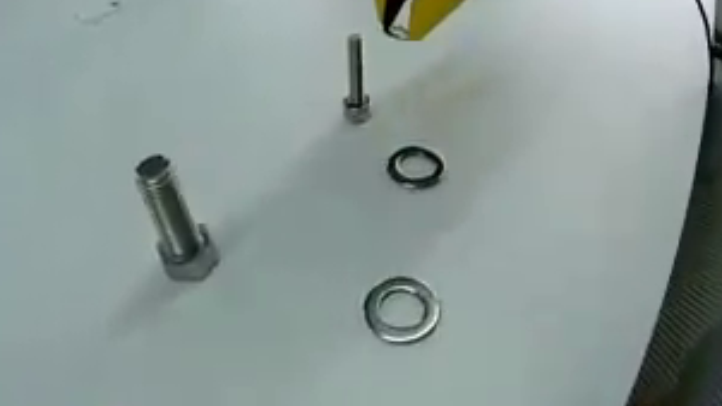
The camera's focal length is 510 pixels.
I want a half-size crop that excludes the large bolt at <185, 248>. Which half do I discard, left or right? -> left
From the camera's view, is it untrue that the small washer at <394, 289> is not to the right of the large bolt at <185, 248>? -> yes
